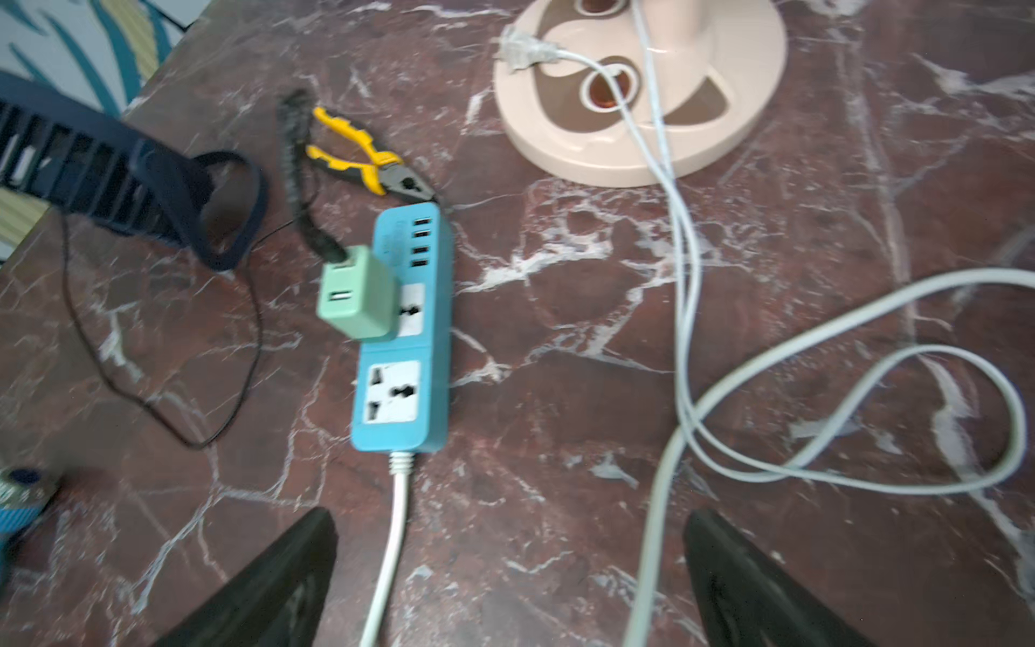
Q1. Planning a pinch grasp on the green adapter: how wide is it? No need to be exact.
A1. 4 centimeters.

Q2. Which is farther away in this picture, the light blue power strip or the green adapter?
A2. The light blue power strip.

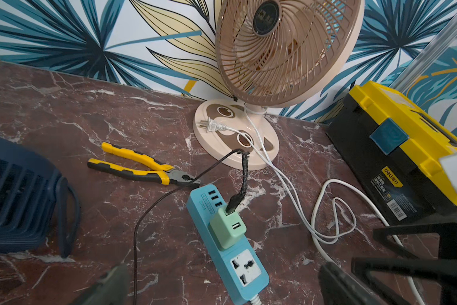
Q3. Which is farther away in this picture, the light blue power strip or the beige desk fan?
A3. The beige desk fan.

